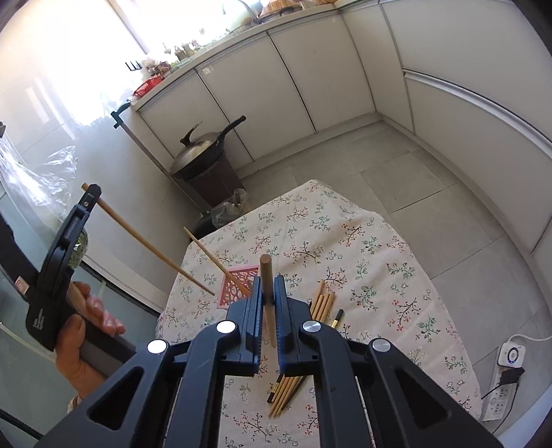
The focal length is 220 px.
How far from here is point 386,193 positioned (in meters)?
0.803

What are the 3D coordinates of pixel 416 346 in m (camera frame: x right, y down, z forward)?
(0.213, 0.181, 0.245)

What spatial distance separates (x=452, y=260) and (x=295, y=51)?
43.50 inches

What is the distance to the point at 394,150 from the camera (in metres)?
0.945

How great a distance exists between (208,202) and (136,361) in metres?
1.115

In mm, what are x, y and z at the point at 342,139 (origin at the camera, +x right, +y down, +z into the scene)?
(392, -495, 1196)

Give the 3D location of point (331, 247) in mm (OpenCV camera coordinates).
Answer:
(113, 47, 444)

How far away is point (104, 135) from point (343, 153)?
115.8 centimetres

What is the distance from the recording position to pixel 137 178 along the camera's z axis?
2.721 feet

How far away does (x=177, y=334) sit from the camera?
17.85 inches

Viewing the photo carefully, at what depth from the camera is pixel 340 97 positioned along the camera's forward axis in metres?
1.044

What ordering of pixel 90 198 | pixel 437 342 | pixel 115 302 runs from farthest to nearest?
pixel 115 302, pixel 437 342, pixel 90 198

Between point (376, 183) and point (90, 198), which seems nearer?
point (90, 198)

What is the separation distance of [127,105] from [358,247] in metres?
0.982

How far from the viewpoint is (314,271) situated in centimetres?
42.5

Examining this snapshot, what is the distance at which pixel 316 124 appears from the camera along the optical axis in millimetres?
1153

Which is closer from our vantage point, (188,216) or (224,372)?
(224,372)

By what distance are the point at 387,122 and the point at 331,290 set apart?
1.160 meters

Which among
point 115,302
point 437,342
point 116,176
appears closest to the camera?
point 437,342

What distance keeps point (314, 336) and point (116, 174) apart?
3.077 feet

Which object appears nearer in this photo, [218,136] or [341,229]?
[341,229]

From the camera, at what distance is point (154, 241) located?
2.668ft

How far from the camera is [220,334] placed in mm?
68
